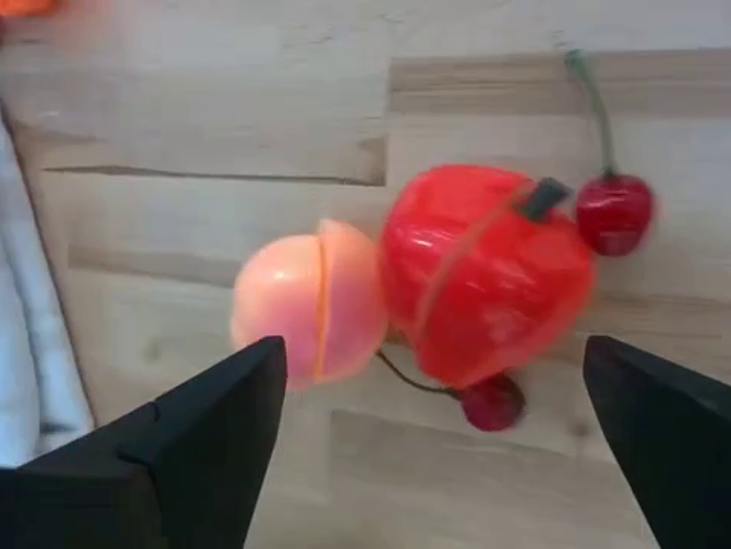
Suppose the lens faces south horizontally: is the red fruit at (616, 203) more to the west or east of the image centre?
West.
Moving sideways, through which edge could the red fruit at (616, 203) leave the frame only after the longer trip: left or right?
Left.
